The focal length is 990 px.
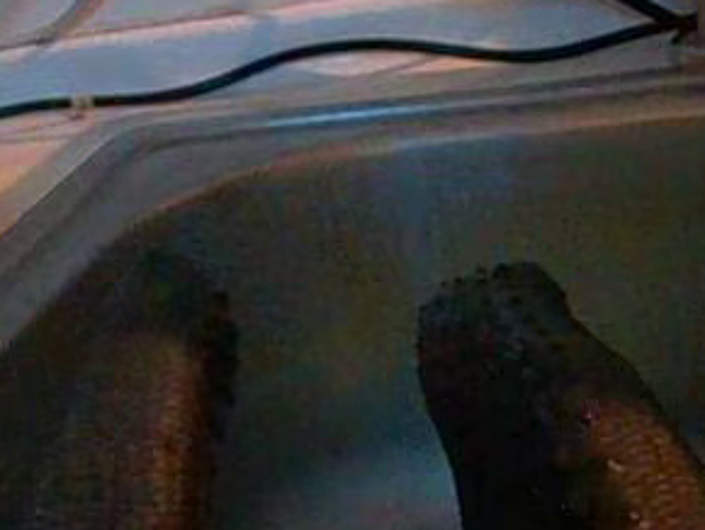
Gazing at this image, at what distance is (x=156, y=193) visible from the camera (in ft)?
1.243

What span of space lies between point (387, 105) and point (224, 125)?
73mm

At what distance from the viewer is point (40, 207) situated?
1.206ft

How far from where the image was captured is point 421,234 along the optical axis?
16.06 inches

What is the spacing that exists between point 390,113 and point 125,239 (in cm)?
13.4

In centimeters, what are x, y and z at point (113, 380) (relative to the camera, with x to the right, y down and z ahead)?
(-1.8, 0.9, 7.3)

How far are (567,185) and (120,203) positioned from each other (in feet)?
0.582

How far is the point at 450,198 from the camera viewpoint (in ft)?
1.321

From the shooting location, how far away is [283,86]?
18.70 inches

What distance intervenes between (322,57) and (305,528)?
22.5 centimetres

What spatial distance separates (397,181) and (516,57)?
3.75 inches

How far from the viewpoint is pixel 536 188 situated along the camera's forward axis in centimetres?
39.8

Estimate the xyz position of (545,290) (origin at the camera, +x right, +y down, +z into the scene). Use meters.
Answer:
(0.018, 0.002, 0.093)

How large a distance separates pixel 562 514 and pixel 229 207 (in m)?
0.328

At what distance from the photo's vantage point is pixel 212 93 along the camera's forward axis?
48.8cm

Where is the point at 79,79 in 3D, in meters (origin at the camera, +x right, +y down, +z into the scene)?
(-0.145, -0.098, 0.500)

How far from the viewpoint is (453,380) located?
0.090 metres

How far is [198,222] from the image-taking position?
377mm
